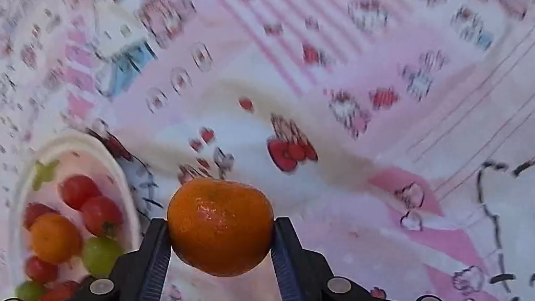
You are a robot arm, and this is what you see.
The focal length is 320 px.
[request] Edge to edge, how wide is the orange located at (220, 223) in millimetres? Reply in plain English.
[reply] 38 millimetres or so.
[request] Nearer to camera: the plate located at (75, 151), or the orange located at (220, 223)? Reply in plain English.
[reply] The nearer one is the orange.
